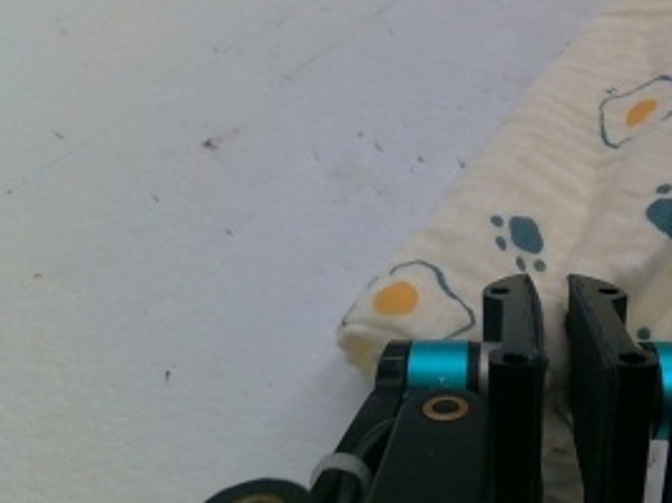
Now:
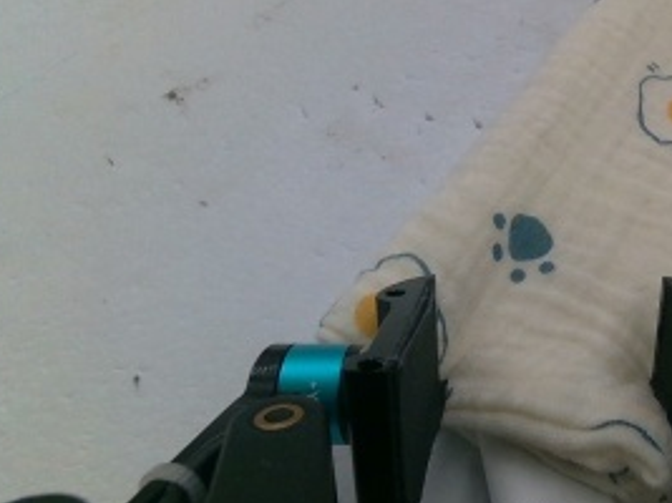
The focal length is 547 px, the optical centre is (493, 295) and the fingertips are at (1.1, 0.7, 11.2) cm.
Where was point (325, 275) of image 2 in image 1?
[326, 290]
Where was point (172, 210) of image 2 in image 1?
[203, 237]
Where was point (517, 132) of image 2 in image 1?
[500, 158]
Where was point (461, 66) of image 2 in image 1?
[451, 115]
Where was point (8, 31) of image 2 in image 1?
[81, 95]
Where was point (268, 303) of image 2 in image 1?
[277, 312]
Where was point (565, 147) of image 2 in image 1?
[543, 167]
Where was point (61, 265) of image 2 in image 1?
[112, 282]
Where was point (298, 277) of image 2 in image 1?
[303, 292]
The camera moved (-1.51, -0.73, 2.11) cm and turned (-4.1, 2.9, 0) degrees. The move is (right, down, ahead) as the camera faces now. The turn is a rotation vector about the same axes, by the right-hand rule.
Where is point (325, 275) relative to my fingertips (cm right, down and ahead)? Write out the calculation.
In image 1: (326, 290)
Lens distortion: small
Corrected for the turn = (326, 290) rotated by (4.1, -2.9, 0) degrees = (295, 250)
Parallax in x = 295 − 325 = -30 px
Pixels from centre = 295 − 493 = -198 px
Depth = (focal length × move right − pixels from centre × move ahead) ÷ parallax = (547 × (-1.51) − (-198) × 2.11) ÷ (-30) = (-825.97 − (-417.78)) ÷ (-30) = -408.19 ÷ (-30) = 13.6 cm
Right of the camera = (x − centre x) × depth ÷ focal length = (325 − 493) × 13.6 ÷ 547 = -4.2 cm
Down from the camera = (y − centre y) × depth ÷ focal length = (275 − 295) × 13.6 ÷ 547 = -0.5 cm
Offset = (right, down, depth) − fingertips = (-4.2, -0.5, 13.6) − (1.1, 0.7, 11.2) = (-5.3, -1.2, 2.4) cm
Between the fingers? no
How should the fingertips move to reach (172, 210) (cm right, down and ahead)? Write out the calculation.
In image 1: (203, 237)
Lens distortion: small, but there's too little parallax to triangulate reliably
Depth ≈ 13.8 cm
Right of the camera = (x − centre x) × depth ÷ focal length = (172 − 493) × 13.8 ÷ 547 = -8.1 cm
Down from the camera = (y − centre y) × depth ÷ focal length = (210 − 295) × 13.8 ÷ 547 = -2.1 cm
Offset = (right, down, depth) − fingertips = (-8.1, -2.1, 13.8) − (1.1, 0.7, 11.2) = (-9.2, -2.8, 2.6) cm
Between the fingers? no
